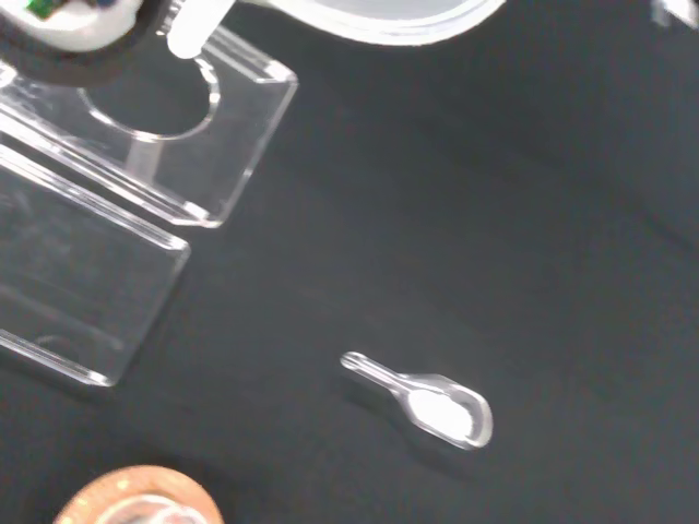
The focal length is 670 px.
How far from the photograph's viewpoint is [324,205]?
45.9 cm

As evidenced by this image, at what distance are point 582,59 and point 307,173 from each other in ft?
1.213

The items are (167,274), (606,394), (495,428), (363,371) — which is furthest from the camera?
(606,394)

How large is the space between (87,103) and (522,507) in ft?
1.227

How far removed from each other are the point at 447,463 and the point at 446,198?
0.200m

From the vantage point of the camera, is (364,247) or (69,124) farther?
(364,247)

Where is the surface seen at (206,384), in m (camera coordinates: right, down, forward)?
(-0.081, 0.068, 0.373)

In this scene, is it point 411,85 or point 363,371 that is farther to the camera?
point 411,85

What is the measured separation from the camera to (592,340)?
0.527 m

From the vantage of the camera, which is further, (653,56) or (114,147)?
(653,56)

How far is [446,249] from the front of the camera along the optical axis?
0.495m

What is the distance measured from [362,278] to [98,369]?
17.6 cm

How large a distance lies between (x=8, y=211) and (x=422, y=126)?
30.8cm

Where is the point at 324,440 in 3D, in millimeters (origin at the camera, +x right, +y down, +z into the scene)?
(-16, 104, 392)

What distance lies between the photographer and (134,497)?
307mm

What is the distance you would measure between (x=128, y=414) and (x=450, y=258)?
25.2 cm

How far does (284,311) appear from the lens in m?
0.412

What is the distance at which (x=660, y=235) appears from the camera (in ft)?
2.040

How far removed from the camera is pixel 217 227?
414 mm

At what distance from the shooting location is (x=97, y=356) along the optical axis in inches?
13.84

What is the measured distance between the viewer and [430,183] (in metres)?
0.514

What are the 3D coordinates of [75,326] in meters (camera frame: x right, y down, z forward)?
(-0.145, 0.033, 0.352)

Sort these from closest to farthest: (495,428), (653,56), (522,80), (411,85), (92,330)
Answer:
(92,330)
(495,428)
(411,85)
(522,80)
(653,56)
